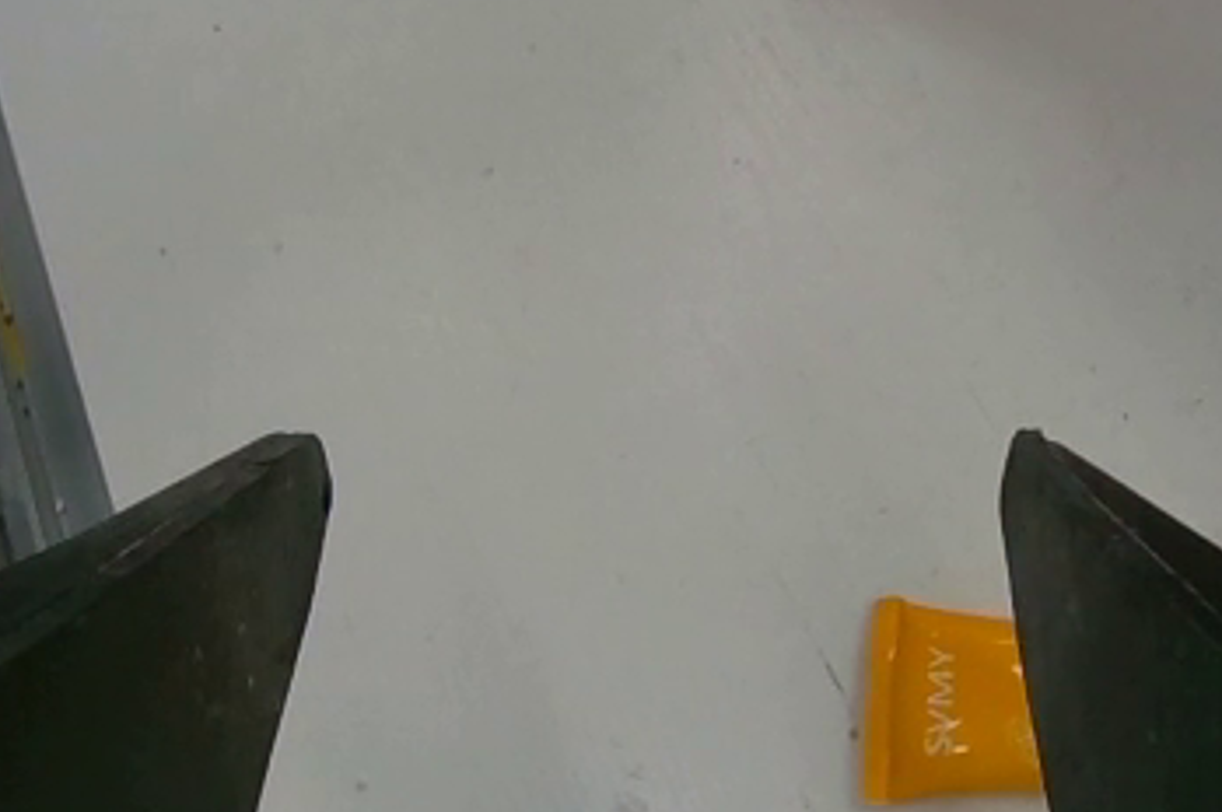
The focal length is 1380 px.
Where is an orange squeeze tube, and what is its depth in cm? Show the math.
Location: (947, 701)
Edge pixels: (950, 610), (950, 792)
Size in pixels = 792 - 610 = 182 px
Actual size: about 3.9 cm
Distance = focal length * actual size / size in pixels = 1380 * 3.9 / 182 = 29.6 cm
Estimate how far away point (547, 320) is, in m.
0.37
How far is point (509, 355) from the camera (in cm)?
36.9
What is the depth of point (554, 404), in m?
0.36
